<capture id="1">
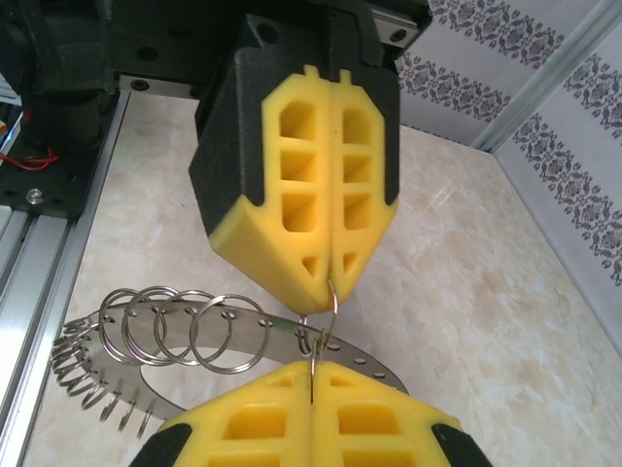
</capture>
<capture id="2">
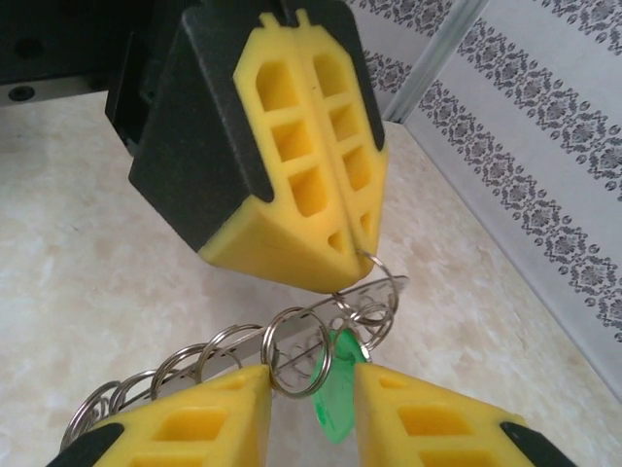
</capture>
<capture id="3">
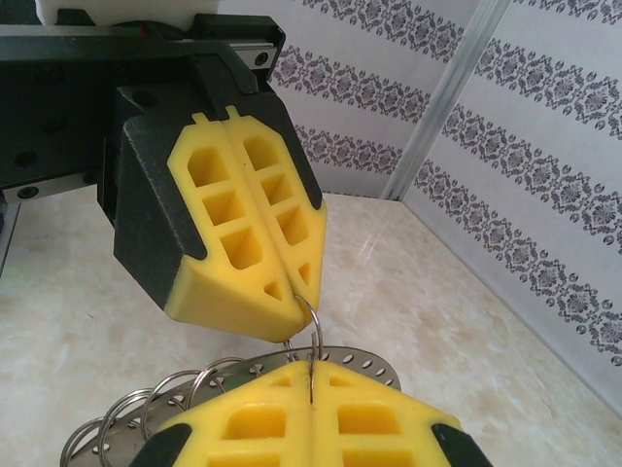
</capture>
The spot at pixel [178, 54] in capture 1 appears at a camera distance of eleven centimetres.
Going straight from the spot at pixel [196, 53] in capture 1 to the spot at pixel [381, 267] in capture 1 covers thirty-nine centimetres.
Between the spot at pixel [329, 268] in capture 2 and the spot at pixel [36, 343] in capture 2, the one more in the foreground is the spot at pixel [329, 268] in capture 2.
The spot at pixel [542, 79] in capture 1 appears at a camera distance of seventy-six centimetres.
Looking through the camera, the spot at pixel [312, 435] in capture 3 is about six centimetres away.
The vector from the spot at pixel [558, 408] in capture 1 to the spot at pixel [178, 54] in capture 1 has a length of fifty-three centimetres.
